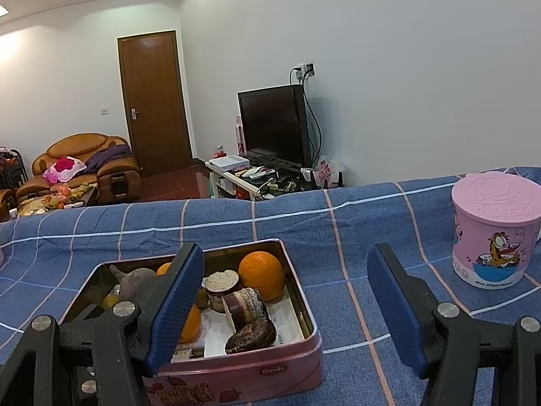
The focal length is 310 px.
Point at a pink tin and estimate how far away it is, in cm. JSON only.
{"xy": [499, 210], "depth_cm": 21.1}
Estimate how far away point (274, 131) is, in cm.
187.3
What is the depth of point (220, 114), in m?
3.170
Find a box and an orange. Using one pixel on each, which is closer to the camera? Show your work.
Box: at (198, 378), depth ~ 14.9 cm
Orange: at (262, 273), depth ~ 26.0 cm
Comparison: 14.9 < 26.0
Answer: box
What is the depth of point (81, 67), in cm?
345.7
